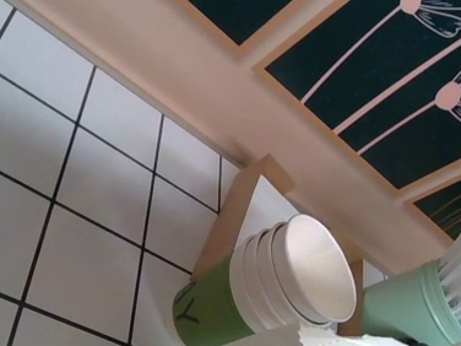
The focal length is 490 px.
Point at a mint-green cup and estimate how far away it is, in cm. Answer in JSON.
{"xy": [406, 306], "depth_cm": 56.7}
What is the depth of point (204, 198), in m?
0.578
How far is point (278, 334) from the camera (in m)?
0.114
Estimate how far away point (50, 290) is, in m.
0.383
